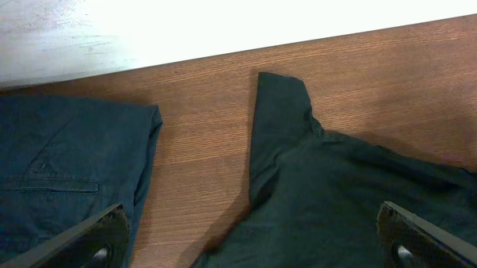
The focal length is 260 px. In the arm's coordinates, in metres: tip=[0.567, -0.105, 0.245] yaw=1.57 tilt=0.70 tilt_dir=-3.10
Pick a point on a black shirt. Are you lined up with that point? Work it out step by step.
Black shirt: at (276, 125)
Going straight down, the gripper lands at: (260, 196)
Gap right in the image ≈ 0.023 m
Gap up in the image ≈ 0.095 m
Image right, in the arm's axes = (cos(yaw), sin(yaw)) = (cos(1.57), sin(1.57)) = (0.001, 1.000)
Image up, in the arm's axes = (-sin(yaw), cos(yaw)) = (-1.000, 0.001)
Move = gap right * image right + gap up * image up = 0.023 * (0.001, 1.000) + 0.095 * (-1.000, 0.001) = (-0.095, 0.023) m
New position = tip + move = (0.567, -0.105) + (-0.095, 0.023) = (0.472, -0.082) m
Length of the move = sqrt((-0.095)^2 + 0.023^2) = 0.098 m
Lined up (within 0.02 m)? 0.098 >= 0.02, so no
